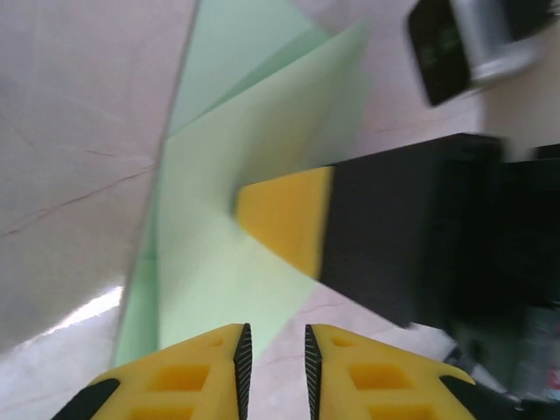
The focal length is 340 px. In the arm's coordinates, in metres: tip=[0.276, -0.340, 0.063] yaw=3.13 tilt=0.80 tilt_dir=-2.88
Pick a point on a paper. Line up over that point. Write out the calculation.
Paper: at (235, 174)
Where the gripper would land: (188, 286)
Gap right in the image ≈ 0.022 m
Gap up in the image ≈ 0.039 m
Image right, in the arm's axes = (cos(yaw), sin(yaw)) = (cos(3.13), sin(3.13)) = (-1.000, 0.012)
Image up, in the arm's axes = (-sin(yaw), cos(yaw)) = (-0.012, -1.000)
Move = gap right * image right + gap up * image up = 0.022 * (-1.000, 0.012) + 0.039 * (-0.012, -1.000) = (-0.022, -0.039) m
New position = tip + move = (0.276, -0.340) + (-0.022, -0.039) = (0.254, -0.379) m
Distance to move = sqrt((-0.022)^2 + (-0.039)^2) = 0.045 m
Lined up before the move (within 0.02 m)? 0.045 >= 0.02, so no
